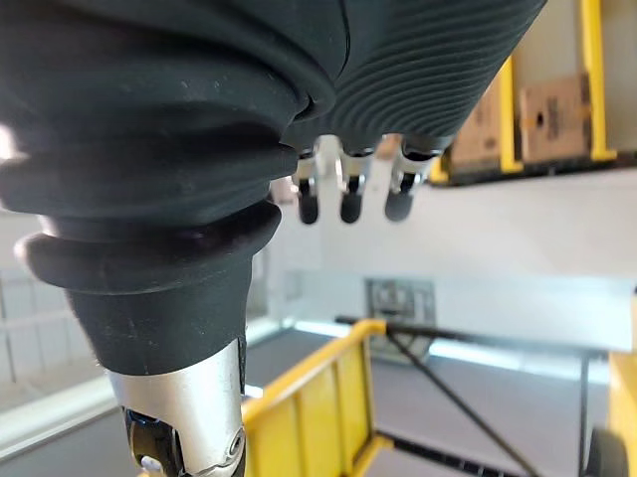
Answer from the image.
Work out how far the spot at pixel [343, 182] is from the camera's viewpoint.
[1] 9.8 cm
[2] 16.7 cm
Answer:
2
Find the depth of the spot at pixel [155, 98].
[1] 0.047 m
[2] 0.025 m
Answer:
1
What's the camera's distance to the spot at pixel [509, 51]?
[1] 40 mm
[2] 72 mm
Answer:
2
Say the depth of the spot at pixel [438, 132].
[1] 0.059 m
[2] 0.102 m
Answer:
2
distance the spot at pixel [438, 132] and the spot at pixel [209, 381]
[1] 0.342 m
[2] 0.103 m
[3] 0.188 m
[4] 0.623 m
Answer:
2
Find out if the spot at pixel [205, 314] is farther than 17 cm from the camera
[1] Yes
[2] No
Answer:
2
